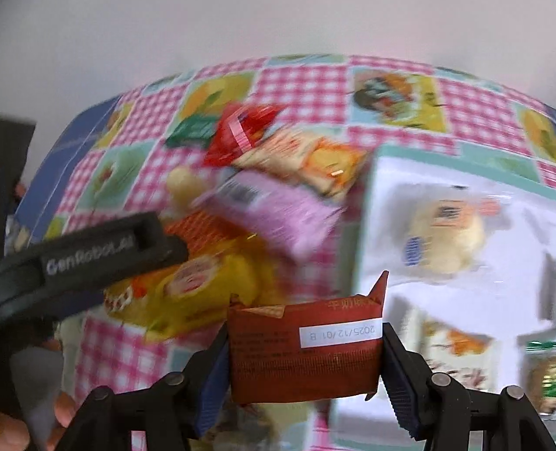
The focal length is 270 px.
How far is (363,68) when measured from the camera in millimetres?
314

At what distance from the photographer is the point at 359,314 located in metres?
0.097

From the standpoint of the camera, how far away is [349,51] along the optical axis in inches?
13.34

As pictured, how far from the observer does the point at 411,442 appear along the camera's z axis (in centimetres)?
11.7

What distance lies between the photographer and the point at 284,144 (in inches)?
8.77

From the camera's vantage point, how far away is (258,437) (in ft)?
0.484

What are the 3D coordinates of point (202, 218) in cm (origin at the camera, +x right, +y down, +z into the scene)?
(-6.9, -0.7, 24.0)

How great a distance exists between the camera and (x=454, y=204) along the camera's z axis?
0.156 meters

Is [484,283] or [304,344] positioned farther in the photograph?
[484,283]

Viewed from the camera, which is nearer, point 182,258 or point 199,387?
point 199,387

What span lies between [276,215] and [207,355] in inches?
4.54

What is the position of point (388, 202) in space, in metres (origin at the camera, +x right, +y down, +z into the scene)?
(0.094, -0.021, 0.216)

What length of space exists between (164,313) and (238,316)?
0.315 feet

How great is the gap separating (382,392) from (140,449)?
21.1 centimetres

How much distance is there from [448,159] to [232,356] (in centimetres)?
22.8

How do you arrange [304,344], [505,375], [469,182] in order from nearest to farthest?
[304,344], [505,375], [469,182]

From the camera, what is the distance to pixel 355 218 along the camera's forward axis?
21.9cm

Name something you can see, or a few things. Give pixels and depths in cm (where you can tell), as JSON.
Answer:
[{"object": "red packet", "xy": [305, 356], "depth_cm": 9.5}, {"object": "plain white wall", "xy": [300, 9]}]
